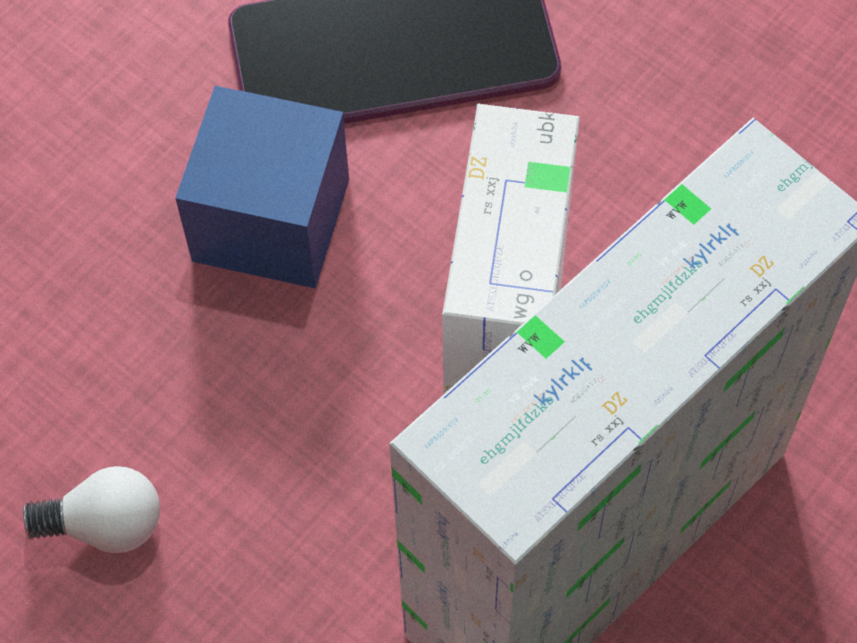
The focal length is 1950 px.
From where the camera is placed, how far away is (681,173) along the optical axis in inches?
36.52

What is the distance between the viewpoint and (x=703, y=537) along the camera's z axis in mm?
848

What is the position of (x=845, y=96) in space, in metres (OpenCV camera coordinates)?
(0.202, -0.109, 0.945)

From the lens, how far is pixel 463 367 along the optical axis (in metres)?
0.742

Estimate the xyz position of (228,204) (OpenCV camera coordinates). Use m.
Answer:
(-0.087, -0.051, 0.854)

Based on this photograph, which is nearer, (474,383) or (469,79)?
(474,383)

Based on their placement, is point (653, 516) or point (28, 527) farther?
point (28, 527)

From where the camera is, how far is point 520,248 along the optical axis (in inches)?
28.12

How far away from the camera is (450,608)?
72.9cm

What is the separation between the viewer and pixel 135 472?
83.4 centimetres

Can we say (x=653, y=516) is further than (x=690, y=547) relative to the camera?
No

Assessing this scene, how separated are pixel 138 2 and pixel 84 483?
10.60 inches

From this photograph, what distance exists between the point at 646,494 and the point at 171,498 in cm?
25.1

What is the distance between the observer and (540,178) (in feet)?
2.386

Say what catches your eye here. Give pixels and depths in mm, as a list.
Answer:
- block (264, 186): 858 mm
- box (625, 406): 641 mm

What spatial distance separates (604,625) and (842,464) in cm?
13.3

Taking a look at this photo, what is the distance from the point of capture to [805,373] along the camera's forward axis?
76.7 centimetres

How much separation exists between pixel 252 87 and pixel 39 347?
163mm
